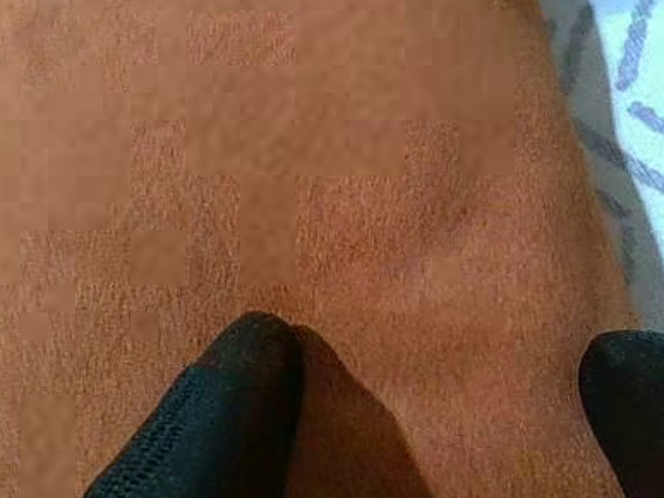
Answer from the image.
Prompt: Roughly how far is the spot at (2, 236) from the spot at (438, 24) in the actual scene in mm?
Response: 85 millimeters

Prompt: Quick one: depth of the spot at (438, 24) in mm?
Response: 126 millimeters

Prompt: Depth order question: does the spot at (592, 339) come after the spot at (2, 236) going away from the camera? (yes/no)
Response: no

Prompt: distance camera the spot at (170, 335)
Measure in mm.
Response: 116 millimeters

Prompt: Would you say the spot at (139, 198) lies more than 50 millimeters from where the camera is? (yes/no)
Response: yes

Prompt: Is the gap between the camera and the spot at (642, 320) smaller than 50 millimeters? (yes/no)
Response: no

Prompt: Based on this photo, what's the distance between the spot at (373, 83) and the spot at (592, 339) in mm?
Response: 57 millimeters

